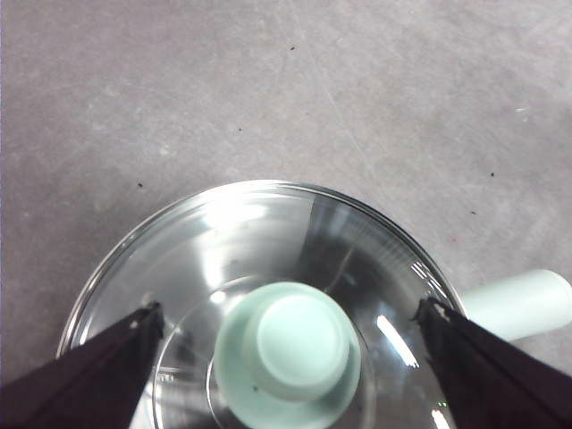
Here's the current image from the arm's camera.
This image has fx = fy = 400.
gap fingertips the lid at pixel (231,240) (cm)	7.3
